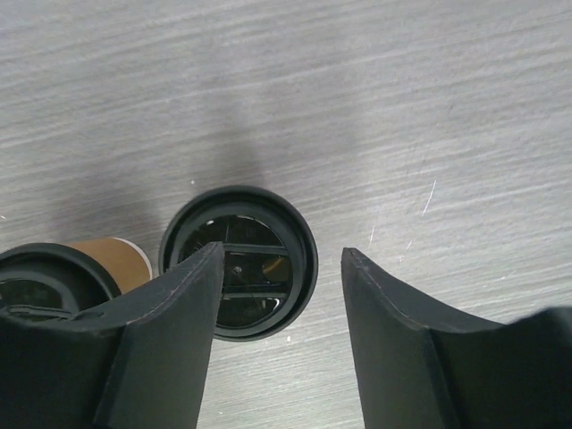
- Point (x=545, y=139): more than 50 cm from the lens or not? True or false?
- False
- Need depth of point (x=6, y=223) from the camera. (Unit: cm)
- Roughly 27.8 cm
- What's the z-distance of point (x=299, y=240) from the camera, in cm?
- Roughly 18.5 cm
